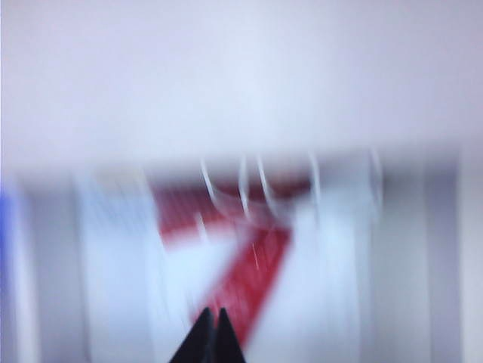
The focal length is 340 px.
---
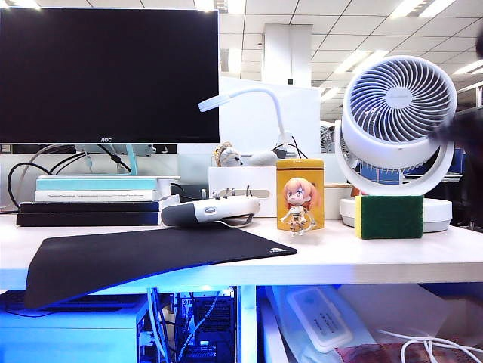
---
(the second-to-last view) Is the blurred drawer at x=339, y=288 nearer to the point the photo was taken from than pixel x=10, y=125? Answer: no
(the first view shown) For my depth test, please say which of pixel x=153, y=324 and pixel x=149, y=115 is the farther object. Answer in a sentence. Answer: My answer is pixel x=153, y=324.
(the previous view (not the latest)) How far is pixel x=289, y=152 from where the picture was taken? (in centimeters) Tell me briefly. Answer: 15.1 cm, roughly.
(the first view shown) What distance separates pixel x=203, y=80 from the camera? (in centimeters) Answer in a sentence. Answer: I'd estimate 15.6 cm.
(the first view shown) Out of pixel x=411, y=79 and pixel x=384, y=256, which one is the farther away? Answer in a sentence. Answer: Pixel x=384, y=256 sits farther back.
